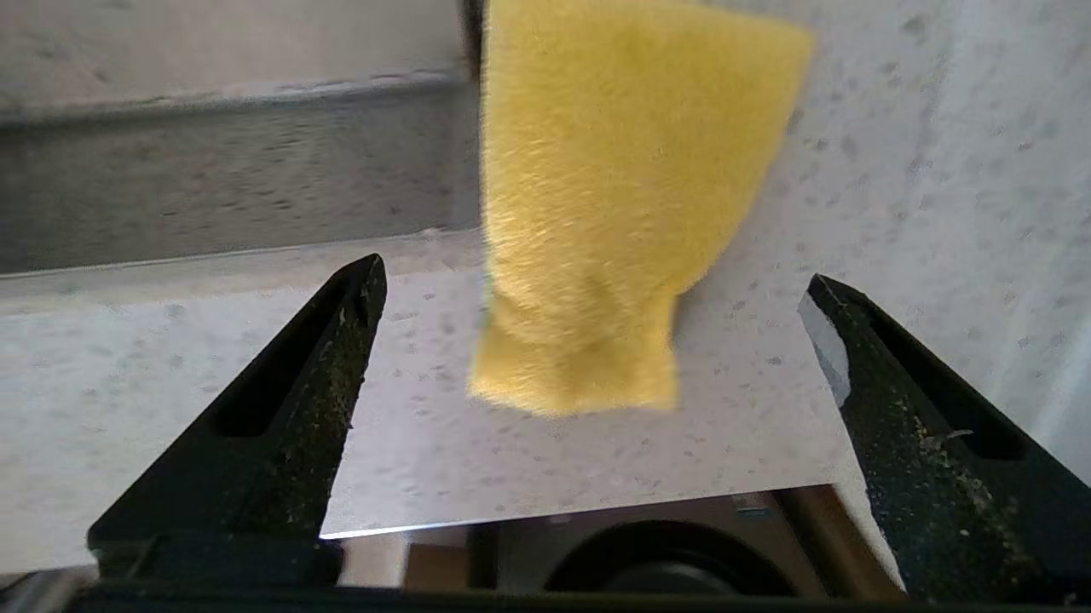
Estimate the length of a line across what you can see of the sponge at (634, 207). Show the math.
True size ≈ 5.7 cm
Edge pixels: (482, 202), (747, 212)
Size in the image = √((747 − 482)² + (212 − 202)²) = 265 px
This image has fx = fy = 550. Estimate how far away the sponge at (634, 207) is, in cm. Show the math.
Distance = focal length × true size ÷ size in the image = 550 × 5.7 ÷ 265 = 11.8 cm
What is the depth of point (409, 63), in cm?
31.1
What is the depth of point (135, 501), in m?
0.062
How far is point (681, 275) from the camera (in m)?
0.119
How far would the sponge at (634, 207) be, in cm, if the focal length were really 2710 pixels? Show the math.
Distance = focal length × true size ÷ size in the image = 2710 × 5.7 ÷ 265 = 58.3 cm
